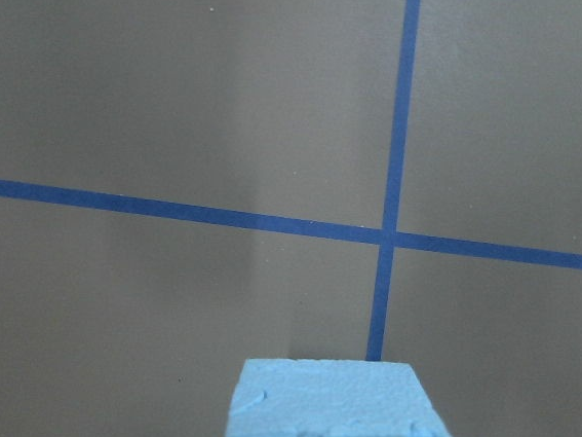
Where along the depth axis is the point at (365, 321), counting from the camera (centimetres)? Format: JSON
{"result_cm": 31.1}

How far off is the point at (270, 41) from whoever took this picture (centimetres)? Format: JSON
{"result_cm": 30.7}

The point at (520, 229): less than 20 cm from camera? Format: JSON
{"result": false}

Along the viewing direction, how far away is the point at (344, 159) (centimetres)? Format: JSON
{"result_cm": 31.1}

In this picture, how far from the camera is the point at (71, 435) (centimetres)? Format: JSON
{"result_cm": 29.1}

